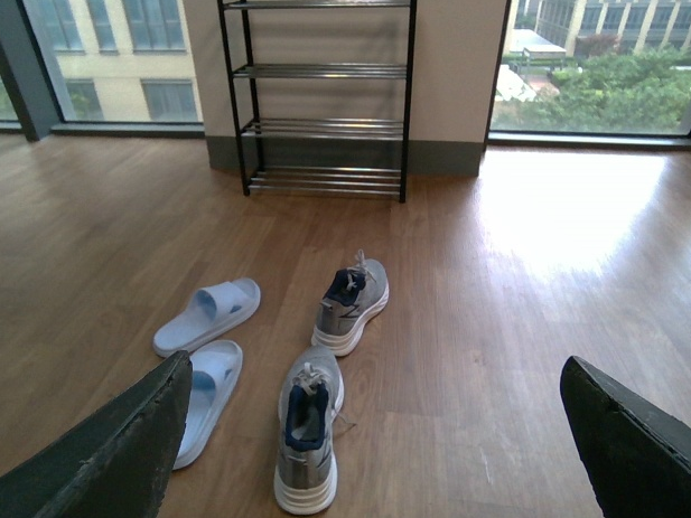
Pixel [641, 279] is at a depth of 102.1 cm.
As far as I can tell, pixel [594, 228] is 123.6 cm from the camera.
The distance between the lens and pixel [599, 205] is 136.1 cm.
Along the camera's viewing axis, pixel [657, 464] is 7.2 cm out.
From where the picture was taken, pixel [642, 493] is about 7.6 cm away.
Of pixel [665, 273] and pixel [148, 506], the camera is farther from pixel [665, 273].
